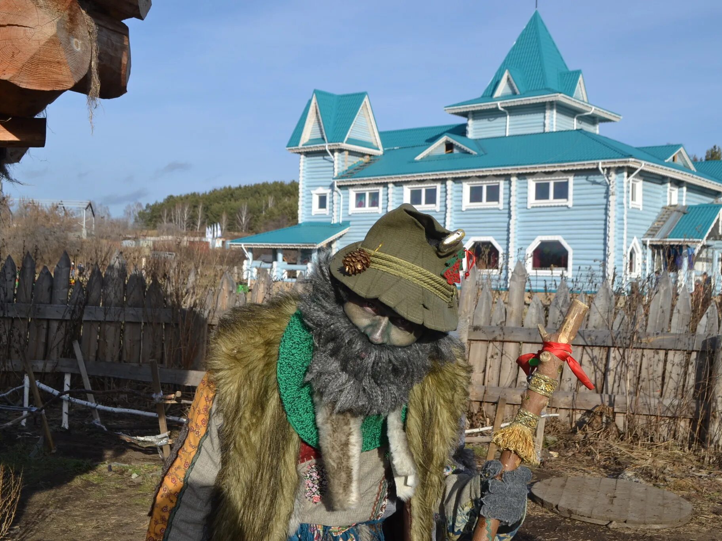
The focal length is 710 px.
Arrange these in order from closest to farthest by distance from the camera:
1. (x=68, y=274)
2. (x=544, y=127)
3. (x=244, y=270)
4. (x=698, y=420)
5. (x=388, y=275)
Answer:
(x=388, y=275)
(x=698, y=420)
(x=68, y=274)
(x=244, y=270)
(x=544, y=127)

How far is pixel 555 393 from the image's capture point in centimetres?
757

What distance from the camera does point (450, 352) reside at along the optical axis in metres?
2.30

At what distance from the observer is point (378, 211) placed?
28117 millimetres

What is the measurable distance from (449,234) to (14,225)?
79.2ft

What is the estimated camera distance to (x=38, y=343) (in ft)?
27.6

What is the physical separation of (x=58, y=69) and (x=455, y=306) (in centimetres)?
166

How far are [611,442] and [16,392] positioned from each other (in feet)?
21.5

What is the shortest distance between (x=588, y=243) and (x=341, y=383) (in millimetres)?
22450

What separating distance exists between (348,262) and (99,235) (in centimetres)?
2795

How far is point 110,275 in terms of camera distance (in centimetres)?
845

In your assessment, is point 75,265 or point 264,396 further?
point 75,265

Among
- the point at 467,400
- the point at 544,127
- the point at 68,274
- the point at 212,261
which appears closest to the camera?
the point at 467,400

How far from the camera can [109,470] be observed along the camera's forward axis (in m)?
6.38

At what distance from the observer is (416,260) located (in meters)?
2.14

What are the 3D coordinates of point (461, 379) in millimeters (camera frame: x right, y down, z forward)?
(350, 378, 2482)

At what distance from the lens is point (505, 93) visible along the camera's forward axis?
28.6 meters

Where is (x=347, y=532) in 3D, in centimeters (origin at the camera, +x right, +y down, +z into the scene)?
(-4, 83, 228)

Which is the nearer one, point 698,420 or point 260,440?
point 260,440

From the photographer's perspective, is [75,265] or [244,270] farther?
[244,270]

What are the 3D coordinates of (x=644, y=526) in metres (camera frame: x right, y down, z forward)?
(2.11, 1.91, 5.29)

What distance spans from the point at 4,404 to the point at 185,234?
62.4ft

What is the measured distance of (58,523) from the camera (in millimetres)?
5134
